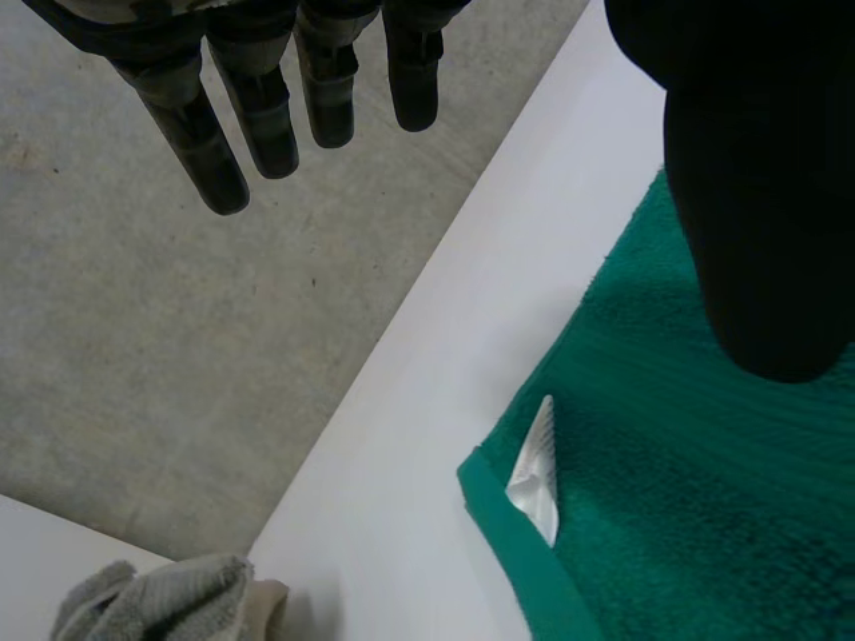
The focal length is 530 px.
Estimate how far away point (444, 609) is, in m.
0.232
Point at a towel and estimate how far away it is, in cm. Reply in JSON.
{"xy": [197, 600], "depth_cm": 26.5}
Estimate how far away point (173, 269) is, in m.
0.561
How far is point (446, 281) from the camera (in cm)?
50.6
